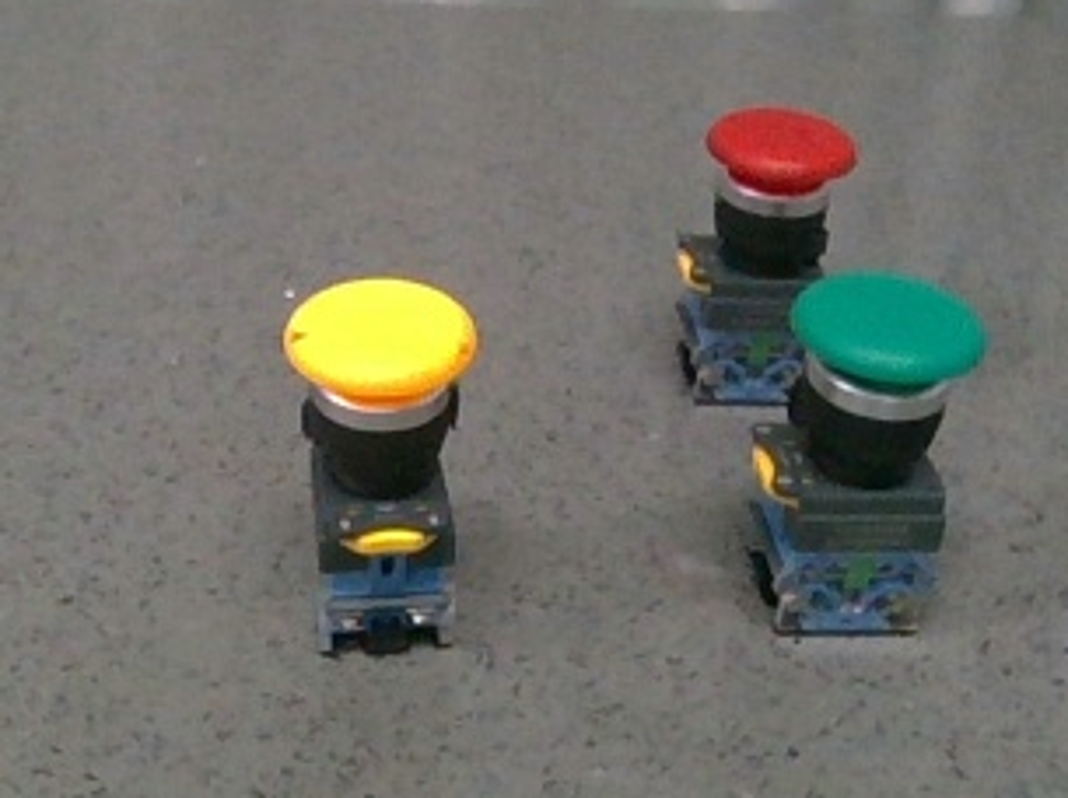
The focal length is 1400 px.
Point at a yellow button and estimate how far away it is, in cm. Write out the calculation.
Position in the image: (376, 341)
Endpoints: (285, 344), (474, 344)
Span in the image = 474 - 285 = 189 px
True span: about 3.7 cm
Depth = focal length * true span / span in the image = 1400 * 3.7 / 189 = 27.4 cm
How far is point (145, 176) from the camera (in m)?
0.501
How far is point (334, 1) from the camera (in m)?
0.673
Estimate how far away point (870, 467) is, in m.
0.283
